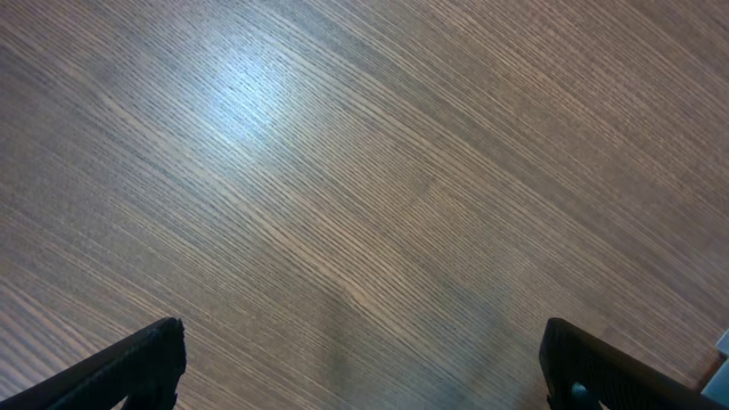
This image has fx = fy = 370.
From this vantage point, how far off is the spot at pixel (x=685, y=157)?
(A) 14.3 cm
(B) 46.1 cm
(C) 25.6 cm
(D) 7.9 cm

(C)

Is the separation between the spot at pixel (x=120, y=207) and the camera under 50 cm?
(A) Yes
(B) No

(A)

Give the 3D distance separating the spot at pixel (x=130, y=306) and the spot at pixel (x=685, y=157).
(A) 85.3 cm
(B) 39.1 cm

(B)

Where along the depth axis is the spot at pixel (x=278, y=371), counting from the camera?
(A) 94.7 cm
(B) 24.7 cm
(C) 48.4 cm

(B)

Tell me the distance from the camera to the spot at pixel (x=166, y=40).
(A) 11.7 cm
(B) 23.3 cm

(B)

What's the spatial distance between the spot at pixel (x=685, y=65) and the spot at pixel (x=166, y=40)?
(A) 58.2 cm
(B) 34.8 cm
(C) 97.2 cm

(B)

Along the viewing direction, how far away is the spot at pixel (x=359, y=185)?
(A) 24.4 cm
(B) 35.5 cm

(A)

